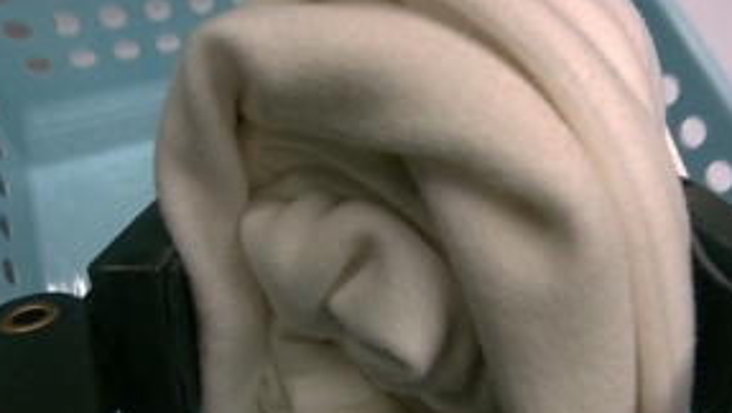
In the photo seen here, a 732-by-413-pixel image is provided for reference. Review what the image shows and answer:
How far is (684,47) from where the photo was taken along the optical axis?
154 millimetres

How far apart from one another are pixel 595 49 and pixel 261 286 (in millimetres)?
57

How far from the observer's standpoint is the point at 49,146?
214 millimetres

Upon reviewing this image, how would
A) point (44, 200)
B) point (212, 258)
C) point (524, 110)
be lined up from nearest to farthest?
point (524, 110) < point (212, 258) < point (44, 200)

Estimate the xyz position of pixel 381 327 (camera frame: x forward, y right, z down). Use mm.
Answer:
(73, 2, 16)

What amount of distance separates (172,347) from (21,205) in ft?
0.497

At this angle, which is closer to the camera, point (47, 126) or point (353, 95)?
point (353, 95)

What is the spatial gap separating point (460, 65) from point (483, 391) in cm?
4.4

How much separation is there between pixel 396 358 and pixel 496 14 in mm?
44

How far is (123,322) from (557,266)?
5.7 cm

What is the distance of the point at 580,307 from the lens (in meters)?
0.061

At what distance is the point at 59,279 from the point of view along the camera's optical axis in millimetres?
192

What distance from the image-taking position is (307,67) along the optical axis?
0.067 meters

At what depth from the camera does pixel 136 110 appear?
0.728 ft

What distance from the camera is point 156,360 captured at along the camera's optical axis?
3.02 inches

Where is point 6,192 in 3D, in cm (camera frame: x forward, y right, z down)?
(18.9, -11.9, -0.5)

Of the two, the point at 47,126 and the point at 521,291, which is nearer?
the point at 521,291

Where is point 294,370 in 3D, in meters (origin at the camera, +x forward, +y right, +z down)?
(0.088, -0.011, 0.026)

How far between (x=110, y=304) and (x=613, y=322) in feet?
0.209

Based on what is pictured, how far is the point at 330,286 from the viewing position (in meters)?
0.077

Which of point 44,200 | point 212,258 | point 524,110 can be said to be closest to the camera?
point 524,110

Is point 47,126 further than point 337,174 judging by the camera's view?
Yes

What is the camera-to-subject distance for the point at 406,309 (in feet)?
0.236
